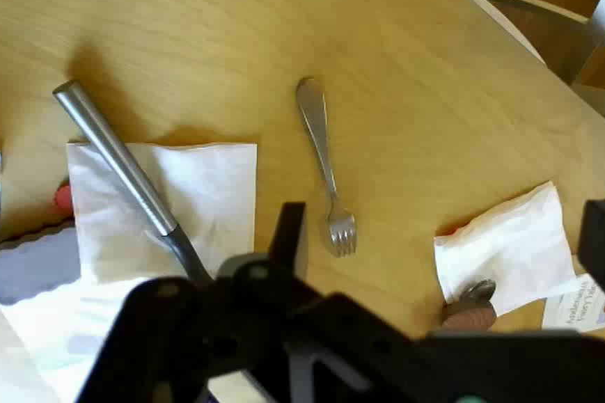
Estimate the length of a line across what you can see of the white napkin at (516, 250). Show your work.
Actual size: about 16.6 cm
Edges: (438, 277), (565, 234)
Apparent size = sqrt((565 - 438)^2 + (277 - 234)^2) = 134 px
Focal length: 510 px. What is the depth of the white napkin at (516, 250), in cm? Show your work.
Distance = focal length * actual size / apparent size = 510 * 16.6 / 134 = 63.2 cm
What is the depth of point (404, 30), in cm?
48.0
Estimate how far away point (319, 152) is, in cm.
50.0
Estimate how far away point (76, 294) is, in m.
0.498
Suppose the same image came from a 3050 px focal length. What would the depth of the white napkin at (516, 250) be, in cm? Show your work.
Distance = focal length * actual size / apparent size = 3050 * 16.6 / 134 = 377.8 cm
